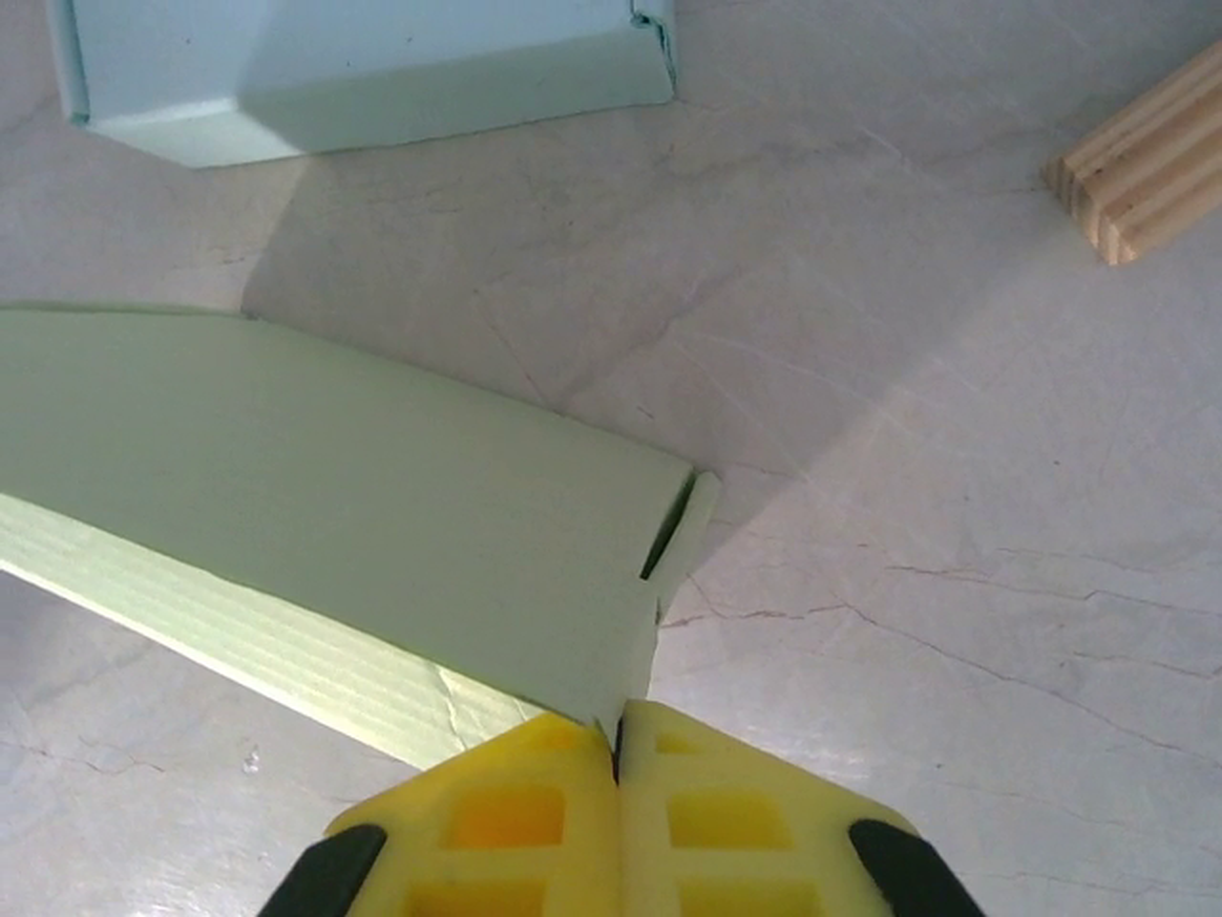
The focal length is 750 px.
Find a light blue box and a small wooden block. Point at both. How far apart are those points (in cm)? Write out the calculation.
Light blue box: pixel (193, 81), depth ≈ 18.1 cm
Small wooden block: pixel (1142, 176), depth ≈ 16.4 cm
Gap in the image plane ≈ 22.1 cm
Depth gap = 18.1 − 16.4 = 1.7 cm
Distance = √(gap in the image plane² + depth gap²) = √(22.1² + 1.7²) = 22.2 cm
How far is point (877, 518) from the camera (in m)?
0.201
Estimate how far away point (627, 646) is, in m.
0.097
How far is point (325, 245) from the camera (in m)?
0.224
